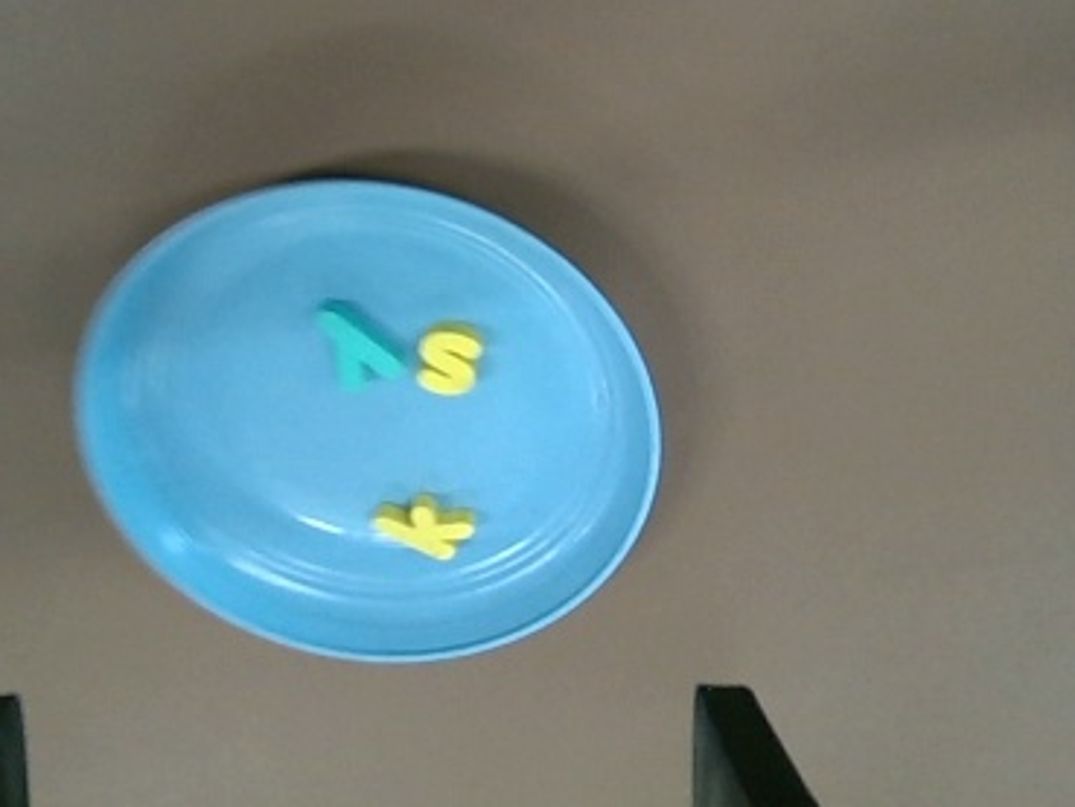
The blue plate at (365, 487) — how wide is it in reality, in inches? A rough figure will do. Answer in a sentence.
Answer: The estimated width of the blue plate at (365, 487) is 8in.
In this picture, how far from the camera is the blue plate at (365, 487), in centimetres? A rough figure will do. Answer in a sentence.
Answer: In camera coordinates, the blue plate at (365, 487) has a depth of 41cm.
